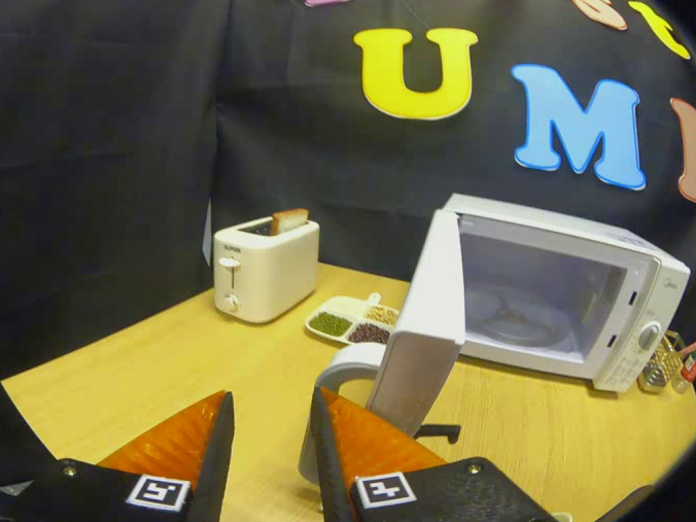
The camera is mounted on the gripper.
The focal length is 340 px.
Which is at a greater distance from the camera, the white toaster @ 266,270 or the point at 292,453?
white toaster @ 266,270
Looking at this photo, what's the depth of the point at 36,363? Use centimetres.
51.1
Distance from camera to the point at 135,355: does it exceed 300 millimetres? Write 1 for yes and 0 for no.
1
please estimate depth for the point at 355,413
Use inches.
4.8
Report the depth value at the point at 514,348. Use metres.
0.444
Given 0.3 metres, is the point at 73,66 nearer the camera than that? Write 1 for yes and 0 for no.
0
